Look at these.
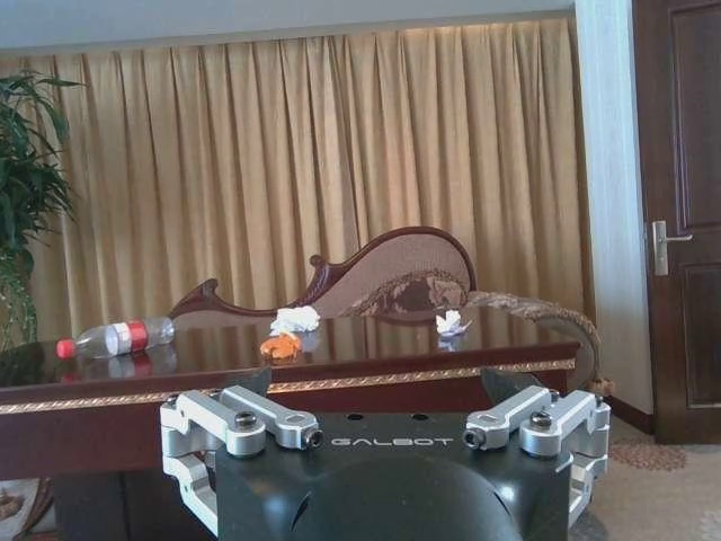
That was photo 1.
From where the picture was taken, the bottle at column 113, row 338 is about 84 cm away.
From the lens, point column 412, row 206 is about 282 cm away.
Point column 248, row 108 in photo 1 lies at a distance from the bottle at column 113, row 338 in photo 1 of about 226 cm.
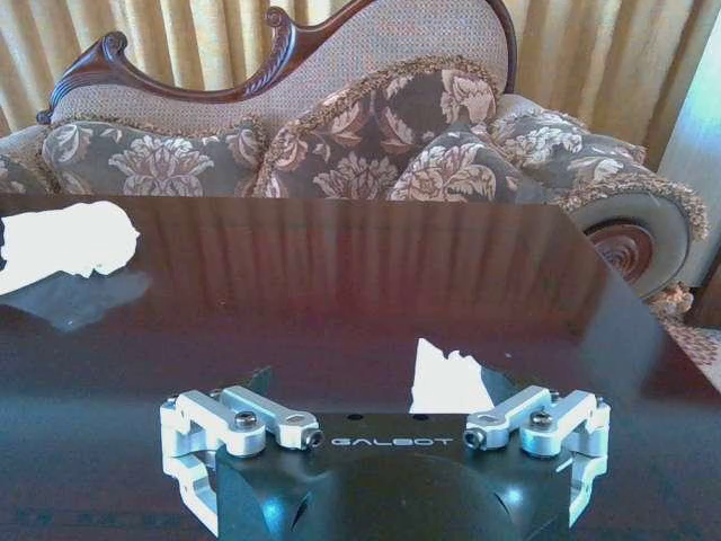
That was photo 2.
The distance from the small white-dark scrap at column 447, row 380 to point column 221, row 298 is 19 cm.
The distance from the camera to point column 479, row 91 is 128 cm.
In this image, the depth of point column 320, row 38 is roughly 148 cm.
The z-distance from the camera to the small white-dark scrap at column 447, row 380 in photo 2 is 28 cm.
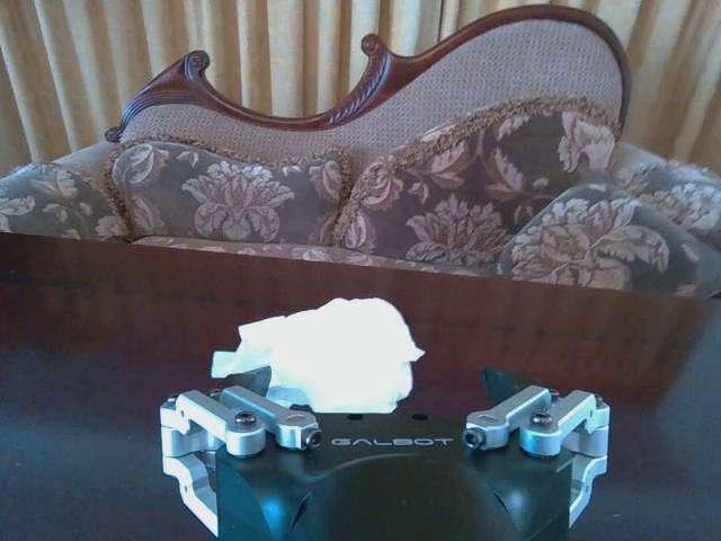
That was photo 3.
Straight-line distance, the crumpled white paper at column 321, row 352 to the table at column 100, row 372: 13 cm.
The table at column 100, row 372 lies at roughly 25 cm from the camera.
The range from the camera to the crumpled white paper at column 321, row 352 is 21 cm.
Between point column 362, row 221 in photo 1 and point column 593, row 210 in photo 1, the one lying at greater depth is point column 362, row 221 in photo 1.
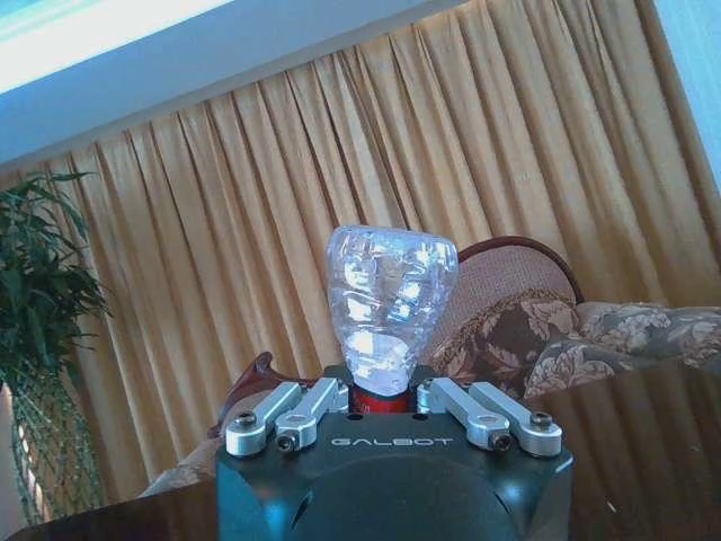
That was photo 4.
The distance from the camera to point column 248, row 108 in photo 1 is 277 cm.
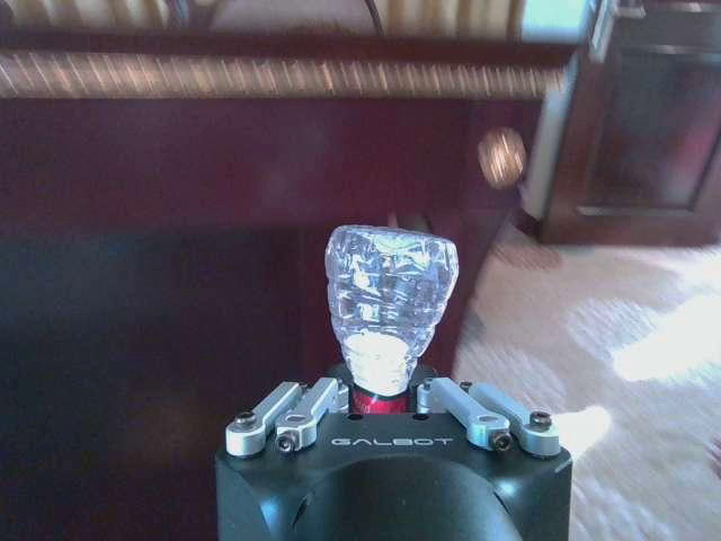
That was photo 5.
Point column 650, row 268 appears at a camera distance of 181 cm.
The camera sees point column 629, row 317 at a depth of 148 cm.
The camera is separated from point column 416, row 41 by 33 cm.
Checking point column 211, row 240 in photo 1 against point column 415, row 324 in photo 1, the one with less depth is point column 415, row 324 in photo 1.
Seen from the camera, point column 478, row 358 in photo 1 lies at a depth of 68 cm.
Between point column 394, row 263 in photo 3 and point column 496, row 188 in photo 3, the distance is 34 cm.
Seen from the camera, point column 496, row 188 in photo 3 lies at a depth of 119 cm.
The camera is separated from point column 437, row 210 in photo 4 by 243 cm.
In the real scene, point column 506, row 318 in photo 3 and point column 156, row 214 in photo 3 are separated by 121 cm, point to point.
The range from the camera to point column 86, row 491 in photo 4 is 206 cm.
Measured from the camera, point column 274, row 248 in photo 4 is 250 cm away.
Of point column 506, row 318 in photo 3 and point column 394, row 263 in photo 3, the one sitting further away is point column 394, row 263 in photo 3.
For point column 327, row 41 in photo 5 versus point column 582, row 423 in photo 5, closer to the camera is point column 327, row 41 in photo 5.
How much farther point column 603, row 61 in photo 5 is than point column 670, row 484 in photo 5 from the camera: 71 cm.
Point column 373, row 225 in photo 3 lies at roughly 125 cm from the camera.
